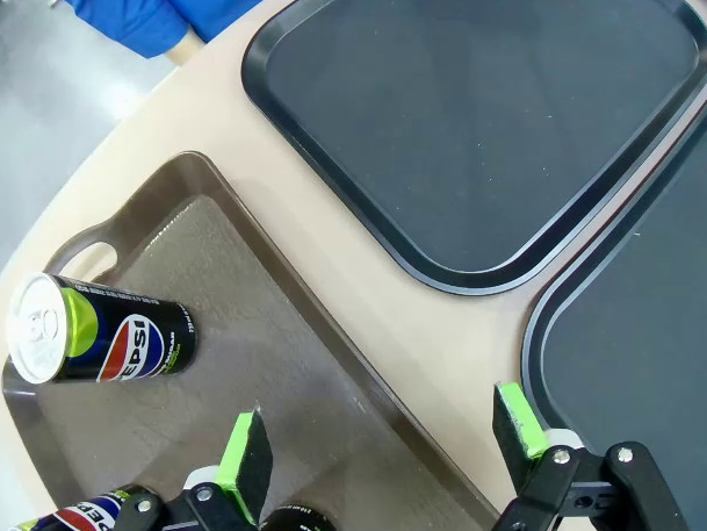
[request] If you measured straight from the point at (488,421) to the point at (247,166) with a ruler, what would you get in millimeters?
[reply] 221 mm.
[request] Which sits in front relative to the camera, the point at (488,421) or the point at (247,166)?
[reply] The point at (488,421).
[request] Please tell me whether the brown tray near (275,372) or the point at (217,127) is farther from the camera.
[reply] The point at (217,127).
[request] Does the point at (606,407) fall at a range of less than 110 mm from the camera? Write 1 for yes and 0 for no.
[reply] 0
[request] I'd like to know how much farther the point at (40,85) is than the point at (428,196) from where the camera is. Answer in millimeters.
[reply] 1052 mm.
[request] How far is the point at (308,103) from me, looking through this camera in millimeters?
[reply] 272 mm.
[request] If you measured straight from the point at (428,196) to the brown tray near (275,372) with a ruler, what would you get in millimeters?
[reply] 140 mm.
